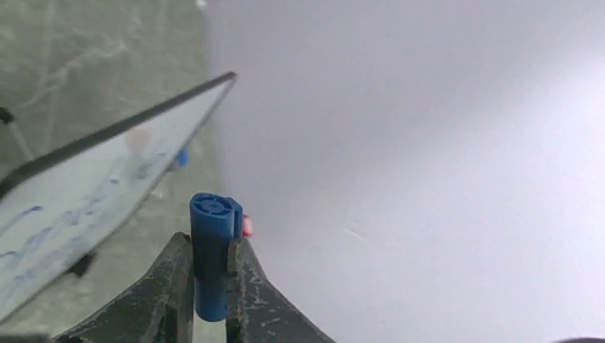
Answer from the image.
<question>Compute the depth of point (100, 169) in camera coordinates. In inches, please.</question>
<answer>Approximately 11.9 inches</answer>
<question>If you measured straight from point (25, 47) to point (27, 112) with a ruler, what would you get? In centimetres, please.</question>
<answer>Approximately 6.6 centimetres</answer>
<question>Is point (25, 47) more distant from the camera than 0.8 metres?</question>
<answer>No</answer>
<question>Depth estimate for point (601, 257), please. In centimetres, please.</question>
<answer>Approximately 77.0 centimetres</answer>
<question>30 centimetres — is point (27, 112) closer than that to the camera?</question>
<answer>No</answer>
